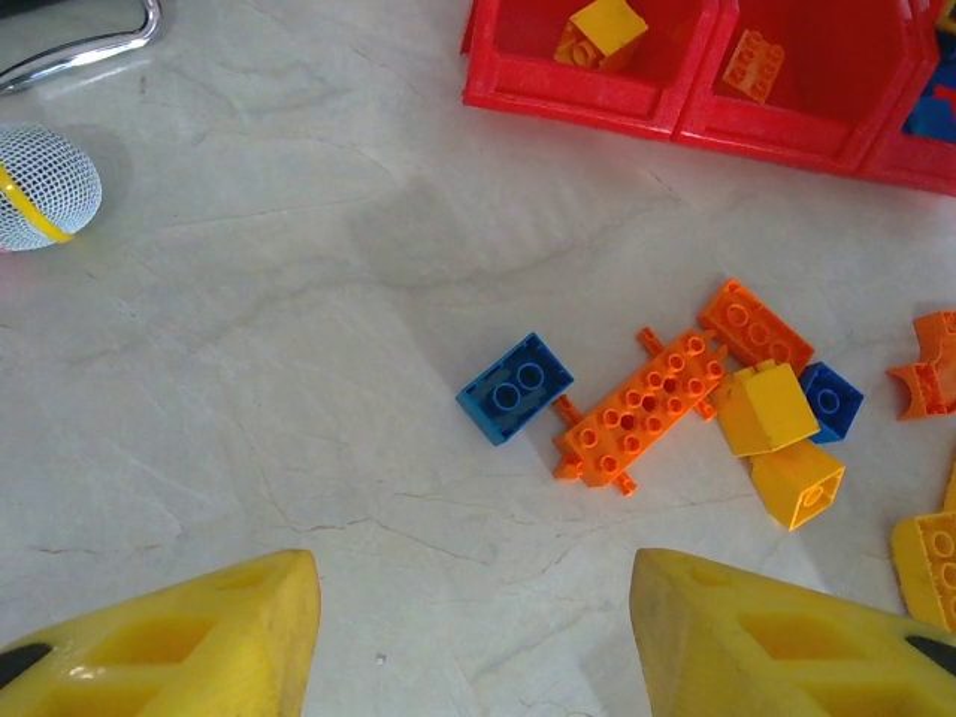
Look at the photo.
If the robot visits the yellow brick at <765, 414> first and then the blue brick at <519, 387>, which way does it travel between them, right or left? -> Left
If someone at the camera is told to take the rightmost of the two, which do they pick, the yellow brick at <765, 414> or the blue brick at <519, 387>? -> The yellow brick
